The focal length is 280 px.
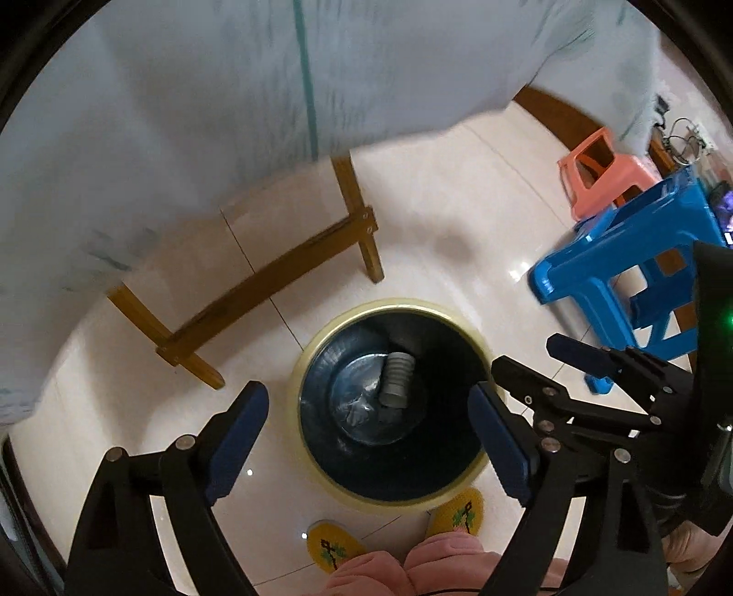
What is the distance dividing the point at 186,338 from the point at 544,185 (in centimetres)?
100.6

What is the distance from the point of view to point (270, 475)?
1.505 feet

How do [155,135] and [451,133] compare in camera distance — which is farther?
[451,133]

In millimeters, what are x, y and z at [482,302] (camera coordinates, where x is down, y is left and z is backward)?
(-16, -254, -576)

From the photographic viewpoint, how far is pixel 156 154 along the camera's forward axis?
4.7 centimetres

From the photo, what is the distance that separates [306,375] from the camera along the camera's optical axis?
282mm

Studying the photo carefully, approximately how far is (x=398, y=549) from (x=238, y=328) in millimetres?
571

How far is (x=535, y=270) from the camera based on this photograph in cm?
56.9

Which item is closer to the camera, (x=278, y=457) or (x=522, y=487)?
(x=522, y=487)

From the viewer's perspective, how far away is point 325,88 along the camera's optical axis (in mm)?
61

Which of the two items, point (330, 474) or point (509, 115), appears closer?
point (330, 474)

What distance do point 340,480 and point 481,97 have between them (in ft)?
1.122

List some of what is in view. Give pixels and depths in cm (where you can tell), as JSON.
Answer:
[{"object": "grey ribbed cup", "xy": [396, 378]}, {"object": "yellow-rimmed bin", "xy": [474, 472], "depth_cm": 25.4}, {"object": "blue stool", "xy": [595, 271], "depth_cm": 42.3}]

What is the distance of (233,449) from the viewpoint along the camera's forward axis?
8.0cm

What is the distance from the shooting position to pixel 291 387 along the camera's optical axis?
27.0 cm

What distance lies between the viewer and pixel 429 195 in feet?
2.101

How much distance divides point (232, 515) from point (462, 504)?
18.33 inches

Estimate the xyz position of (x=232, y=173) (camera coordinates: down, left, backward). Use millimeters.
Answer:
(-42, 41, -72)
